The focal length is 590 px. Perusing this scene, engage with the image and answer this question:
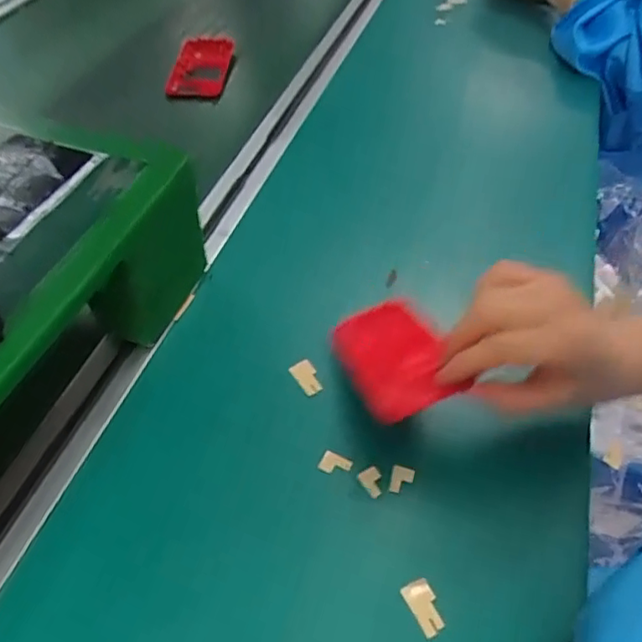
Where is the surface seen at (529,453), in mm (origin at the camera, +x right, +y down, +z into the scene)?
(152, 97, 432)

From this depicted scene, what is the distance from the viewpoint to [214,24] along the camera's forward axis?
1.433 m

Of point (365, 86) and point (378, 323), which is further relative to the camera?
point (365, 86)

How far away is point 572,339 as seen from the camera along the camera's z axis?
0.313 m

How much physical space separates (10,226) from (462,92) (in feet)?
2.227

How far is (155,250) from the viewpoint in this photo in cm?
40.4

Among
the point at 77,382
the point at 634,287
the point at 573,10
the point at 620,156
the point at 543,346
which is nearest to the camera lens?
the point at 543,346

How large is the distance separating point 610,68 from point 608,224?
0.206 meters

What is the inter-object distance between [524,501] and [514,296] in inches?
7.16

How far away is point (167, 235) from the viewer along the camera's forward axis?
16.08 inches

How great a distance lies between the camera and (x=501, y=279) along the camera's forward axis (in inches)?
13.57

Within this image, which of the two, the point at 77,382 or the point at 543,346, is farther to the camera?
the point at 77,382

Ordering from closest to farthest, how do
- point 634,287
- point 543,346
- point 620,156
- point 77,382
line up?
point 543,346, point 77,382, point 634,287, point 620,156

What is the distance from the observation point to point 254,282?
1076 mm

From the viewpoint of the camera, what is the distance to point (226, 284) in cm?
103.0

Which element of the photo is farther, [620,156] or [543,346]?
[620,156]

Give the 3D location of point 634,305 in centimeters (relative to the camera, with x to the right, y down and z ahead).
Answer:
(39.4, -1.9, 74.1)

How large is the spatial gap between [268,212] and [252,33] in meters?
0.639

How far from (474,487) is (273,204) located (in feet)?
2.141

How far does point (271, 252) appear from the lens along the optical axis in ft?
3.430

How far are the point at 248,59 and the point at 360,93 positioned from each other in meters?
0.732

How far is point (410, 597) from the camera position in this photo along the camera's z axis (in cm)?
32.4

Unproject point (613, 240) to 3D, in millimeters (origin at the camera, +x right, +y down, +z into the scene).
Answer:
(407, -113, 823)
